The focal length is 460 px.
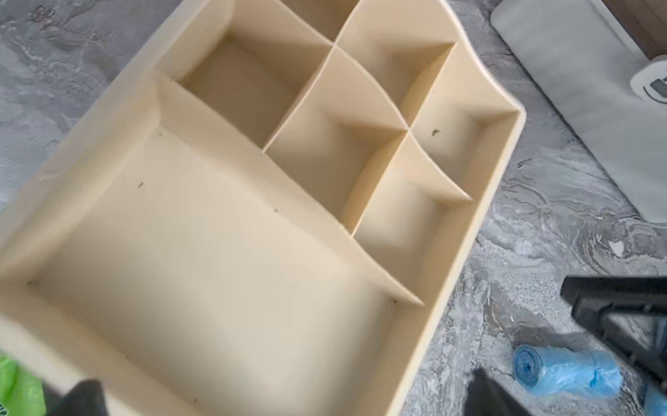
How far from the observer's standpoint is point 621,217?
0.597 meters

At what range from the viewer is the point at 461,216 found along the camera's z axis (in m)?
0.230

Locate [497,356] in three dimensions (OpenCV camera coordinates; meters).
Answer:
(0.165, 0.139, 0.509)

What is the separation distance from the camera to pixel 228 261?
7.87 inches

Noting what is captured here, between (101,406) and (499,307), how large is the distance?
1.576ft

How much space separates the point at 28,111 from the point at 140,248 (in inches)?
11.59

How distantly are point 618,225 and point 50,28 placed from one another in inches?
26.25

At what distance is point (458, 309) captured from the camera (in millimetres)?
502

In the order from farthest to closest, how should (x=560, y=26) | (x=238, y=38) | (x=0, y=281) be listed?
(x=560, y=26), (x=238, y=38), (x=0, y=281)

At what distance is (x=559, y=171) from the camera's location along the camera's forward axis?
57.7cm

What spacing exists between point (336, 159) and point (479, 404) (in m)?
0.143

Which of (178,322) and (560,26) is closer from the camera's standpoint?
(178,322)

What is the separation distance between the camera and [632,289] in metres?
0.304

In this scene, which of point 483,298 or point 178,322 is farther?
point 483,298

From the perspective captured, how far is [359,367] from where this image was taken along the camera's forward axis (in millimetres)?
212

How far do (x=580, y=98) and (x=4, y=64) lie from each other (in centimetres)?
61.1

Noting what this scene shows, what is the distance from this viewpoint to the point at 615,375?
50.9 centimetres

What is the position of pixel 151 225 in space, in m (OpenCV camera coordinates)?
(-0.079, 0.007, 0.190)

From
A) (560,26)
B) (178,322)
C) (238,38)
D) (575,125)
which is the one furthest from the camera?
(575,125)

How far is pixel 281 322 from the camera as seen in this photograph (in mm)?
205

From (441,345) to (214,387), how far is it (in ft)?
1.121

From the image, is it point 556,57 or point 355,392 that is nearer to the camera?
point 355,392

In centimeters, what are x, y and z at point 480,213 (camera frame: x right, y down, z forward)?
(6.8, 0.1, 22.6)
